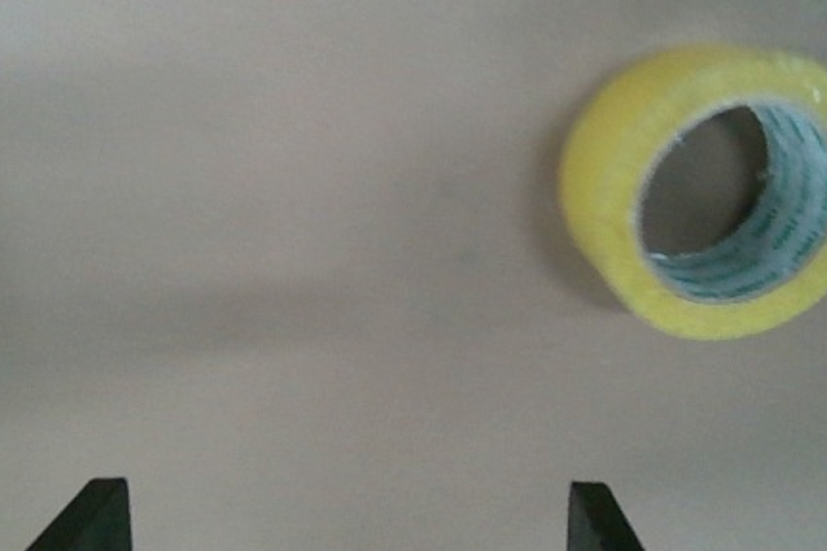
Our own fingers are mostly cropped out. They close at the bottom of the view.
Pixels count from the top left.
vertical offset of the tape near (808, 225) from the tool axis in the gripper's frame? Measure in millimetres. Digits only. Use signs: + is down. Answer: -58
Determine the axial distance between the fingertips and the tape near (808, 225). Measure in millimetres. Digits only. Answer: 134
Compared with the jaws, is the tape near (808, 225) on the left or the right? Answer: right
